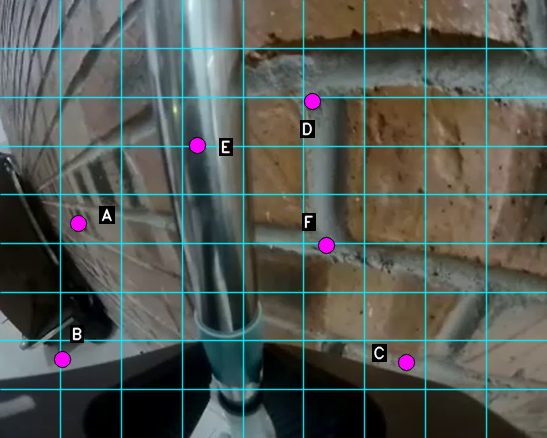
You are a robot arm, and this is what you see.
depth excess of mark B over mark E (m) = 0.61
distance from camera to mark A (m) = 0.29
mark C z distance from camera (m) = 0.08
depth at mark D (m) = 0.06
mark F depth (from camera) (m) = 0.08
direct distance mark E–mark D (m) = 0.04
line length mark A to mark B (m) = 1.19
